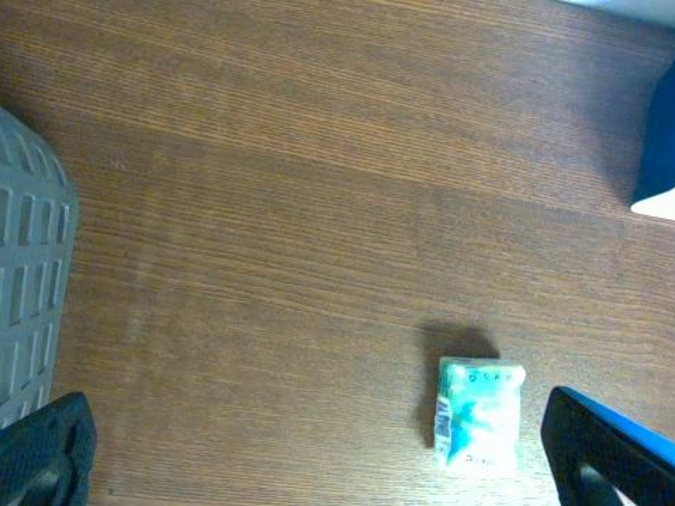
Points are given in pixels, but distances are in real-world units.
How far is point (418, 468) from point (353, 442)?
0.171 feet

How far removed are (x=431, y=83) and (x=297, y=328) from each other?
0.199 m

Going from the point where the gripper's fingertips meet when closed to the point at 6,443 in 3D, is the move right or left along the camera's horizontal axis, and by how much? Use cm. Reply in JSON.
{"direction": "left", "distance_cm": 4.9}

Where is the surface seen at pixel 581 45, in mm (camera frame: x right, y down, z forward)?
(182, -155, 344)

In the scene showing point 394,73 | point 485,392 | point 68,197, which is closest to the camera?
point 68,197

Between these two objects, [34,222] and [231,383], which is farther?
[231,383]

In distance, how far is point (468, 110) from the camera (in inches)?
13.14

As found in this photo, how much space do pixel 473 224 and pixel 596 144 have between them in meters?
0.114

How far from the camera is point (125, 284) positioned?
304 millimetres

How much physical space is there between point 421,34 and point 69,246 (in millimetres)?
283

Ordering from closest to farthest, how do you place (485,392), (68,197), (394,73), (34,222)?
(34,222) → (68,197) → (485,392) → (394,73)

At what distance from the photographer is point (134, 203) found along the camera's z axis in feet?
1.000

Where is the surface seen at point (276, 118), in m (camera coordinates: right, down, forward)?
(-0.043, -0.093, 0.316)

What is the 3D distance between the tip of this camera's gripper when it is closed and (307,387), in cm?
23.4

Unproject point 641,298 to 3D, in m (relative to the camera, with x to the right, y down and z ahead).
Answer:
(0.232, 0.035, 0.353)

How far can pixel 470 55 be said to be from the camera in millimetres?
334

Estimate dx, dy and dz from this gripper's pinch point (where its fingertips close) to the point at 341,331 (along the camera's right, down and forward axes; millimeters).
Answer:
(6, 21, 228)

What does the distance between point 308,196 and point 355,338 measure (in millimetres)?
105

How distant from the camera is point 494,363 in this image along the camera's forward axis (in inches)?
12.33

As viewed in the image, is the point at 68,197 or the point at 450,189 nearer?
the point at 68,197

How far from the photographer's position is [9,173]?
189mm

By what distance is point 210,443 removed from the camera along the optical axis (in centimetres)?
31.2

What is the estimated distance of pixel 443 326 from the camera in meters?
0.333

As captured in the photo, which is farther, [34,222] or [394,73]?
[394,73]

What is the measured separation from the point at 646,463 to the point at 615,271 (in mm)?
327

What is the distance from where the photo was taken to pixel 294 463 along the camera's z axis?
12.60 inches

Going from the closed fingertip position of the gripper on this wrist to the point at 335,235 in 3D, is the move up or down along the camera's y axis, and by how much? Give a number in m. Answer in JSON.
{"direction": "up", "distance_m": 0.046}
